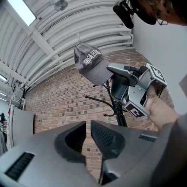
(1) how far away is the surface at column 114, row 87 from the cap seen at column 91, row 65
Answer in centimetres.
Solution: 11.6 centimetres.
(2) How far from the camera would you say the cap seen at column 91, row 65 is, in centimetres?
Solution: 19.5 centimetres.
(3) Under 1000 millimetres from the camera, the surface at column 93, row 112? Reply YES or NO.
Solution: YES.
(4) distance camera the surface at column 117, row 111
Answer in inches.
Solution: 13.8 inches.
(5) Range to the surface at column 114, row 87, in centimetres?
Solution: 18.8 centimetres.
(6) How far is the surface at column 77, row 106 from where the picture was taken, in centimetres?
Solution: 75.7 centimetres.
